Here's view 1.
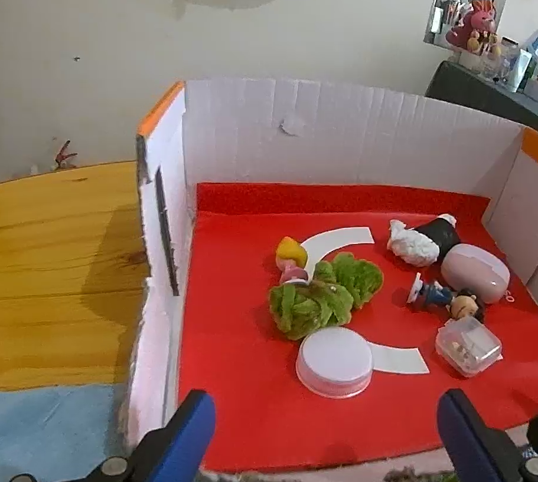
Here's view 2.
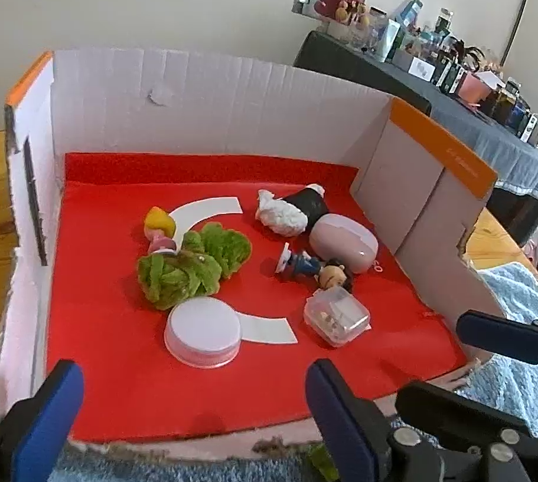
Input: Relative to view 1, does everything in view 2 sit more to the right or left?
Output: Left.
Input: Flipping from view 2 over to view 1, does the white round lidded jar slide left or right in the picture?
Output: Right.
